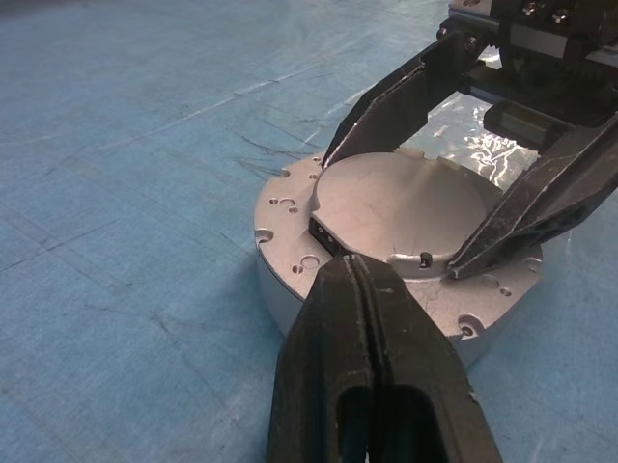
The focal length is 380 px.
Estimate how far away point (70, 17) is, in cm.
32.7
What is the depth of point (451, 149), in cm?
23.9
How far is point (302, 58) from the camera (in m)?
0.316
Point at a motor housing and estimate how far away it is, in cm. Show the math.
Pixel: (289, 247)
Opposite edges: (255, 225), (540, 274)
Apparent size = sqrt((540 - 255)**2 + (274 - 225)**2) = 289 px
Physical size ~ 8.5 cm
Distance from the camera = focal length * physical size / apparent size = 380 * 8.5 / 289 = 11.2 cm
